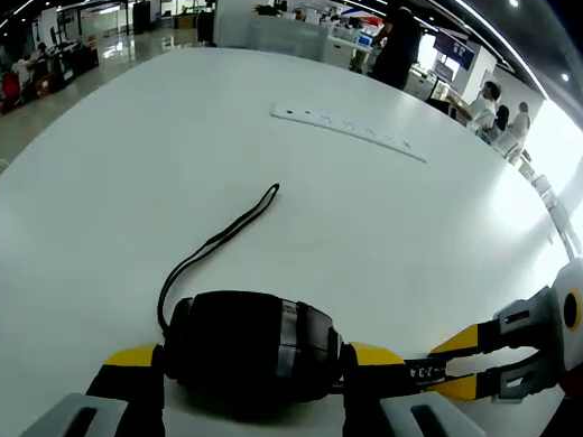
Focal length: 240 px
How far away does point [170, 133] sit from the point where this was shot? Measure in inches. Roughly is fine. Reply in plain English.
Point [170, 133] has a depth from the camera of 11 in.

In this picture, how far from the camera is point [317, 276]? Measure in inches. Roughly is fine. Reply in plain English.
In this image, the depth of point [317, 276] is roughly 8 in.

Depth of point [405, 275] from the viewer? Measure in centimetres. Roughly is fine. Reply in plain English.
From where the picture was taken, point [405, 275] is about 21 cm away.

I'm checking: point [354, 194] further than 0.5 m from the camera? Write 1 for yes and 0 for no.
0

